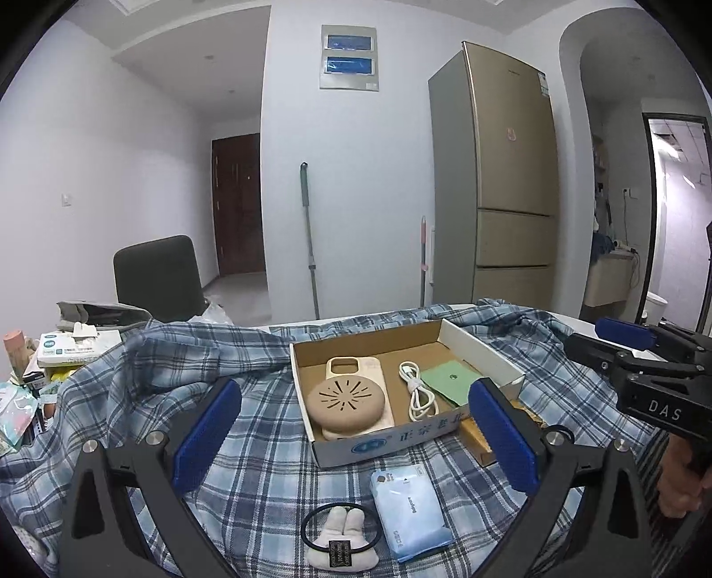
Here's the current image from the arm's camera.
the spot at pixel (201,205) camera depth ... 125.2 in
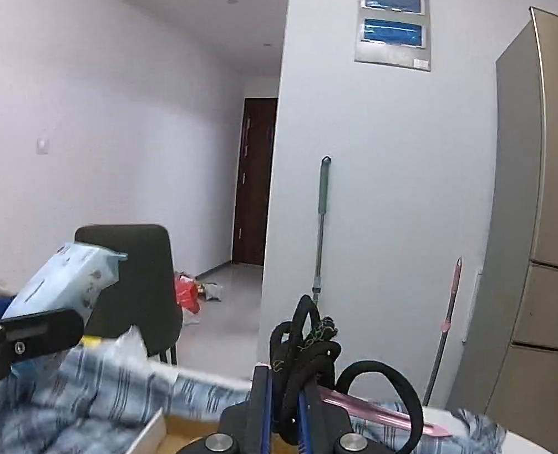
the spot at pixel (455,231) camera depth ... 50.6 in
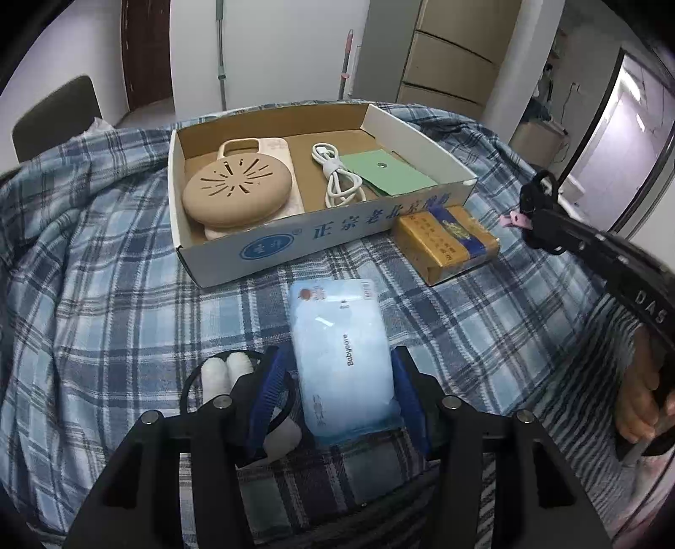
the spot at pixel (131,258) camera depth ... 5.8 in
